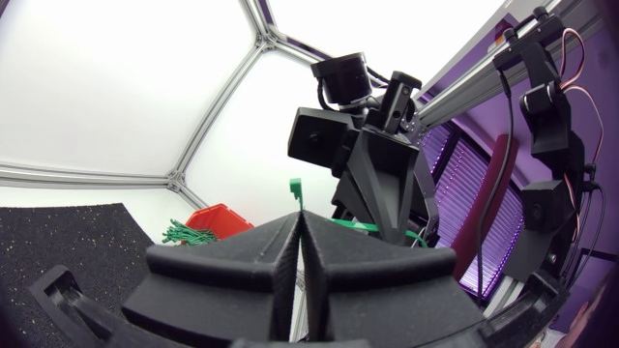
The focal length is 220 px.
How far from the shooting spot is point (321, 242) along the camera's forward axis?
61 mm

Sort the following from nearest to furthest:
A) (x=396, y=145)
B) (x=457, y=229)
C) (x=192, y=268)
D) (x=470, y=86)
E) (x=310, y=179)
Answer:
1. (x=192, y=268)
2. (x=396, y=145)
3. (x=470, y=86)
4. (x=310, y=179)
5. (x=457, y=229)

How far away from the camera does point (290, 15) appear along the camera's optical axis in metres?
0.636

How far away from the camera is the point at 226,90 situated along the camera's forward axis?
2.759 feet

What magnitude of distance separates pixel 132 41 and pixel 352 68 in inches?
20.71

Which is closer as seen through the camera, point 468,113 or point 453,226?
point 468,113

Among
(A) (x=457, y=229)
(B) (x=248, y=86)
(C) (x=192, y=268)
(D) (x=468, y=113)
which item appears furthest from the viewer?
(A) (x=457, y=229)

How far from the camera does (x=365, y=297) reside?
3.6 cm

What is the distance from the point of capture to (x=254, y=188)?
2.700 feet

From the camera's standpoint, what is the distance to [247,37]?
0.768m

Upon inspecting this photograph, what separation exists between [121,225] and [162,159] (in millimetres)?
396

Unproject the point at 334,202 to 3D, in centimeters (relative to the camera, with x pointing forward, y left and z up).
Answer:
(17.6, -2.8, -3.7)

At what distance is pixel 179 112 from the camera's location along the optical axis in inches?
27.33

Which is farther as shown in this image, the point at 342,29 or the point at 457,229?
the point at 457,229

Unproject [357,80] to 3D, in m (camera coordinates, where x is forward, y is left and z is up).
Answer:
(0.225, -0.062, 0.085)

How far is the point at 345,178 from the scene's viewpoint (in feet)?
0.539

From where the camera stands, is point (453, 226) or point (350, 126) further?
point (453, 226)

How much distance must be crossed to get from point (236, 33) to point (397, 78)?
2.484ft

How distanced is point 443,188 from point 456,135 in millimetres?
677

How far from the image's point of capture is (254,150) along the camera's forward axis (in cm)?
83.6

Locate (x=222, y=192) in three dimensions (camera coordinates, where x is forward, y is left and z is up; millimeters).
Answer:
(835, 311, -141)

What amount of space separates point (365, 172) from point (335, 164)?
0.177ft

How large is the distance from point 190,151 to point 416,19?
904 millimetres
